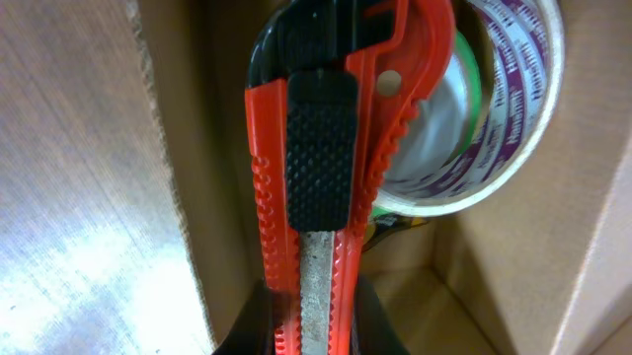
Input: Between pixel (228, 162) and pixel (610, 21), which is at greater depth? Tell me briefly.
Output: Looks like pixel (228, 162).
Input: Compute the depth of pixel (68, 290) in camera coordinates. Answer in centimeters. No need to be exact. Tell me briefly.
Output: Looks like 20 centimeters.
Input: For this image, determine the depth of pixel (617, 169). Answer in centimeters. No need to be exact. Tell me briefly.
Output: 10 centimeters.
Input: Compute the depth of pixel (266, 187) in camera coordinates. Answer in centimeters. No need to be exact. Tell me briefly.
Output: About 7 centimeters.
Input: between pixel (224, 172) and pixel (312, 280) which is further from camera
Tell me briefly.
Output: Probably pixel (224, 172).
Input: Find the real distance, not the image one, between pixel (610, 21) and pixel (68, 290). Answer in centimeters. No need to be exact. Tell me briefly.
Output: I get 29 centimeters.
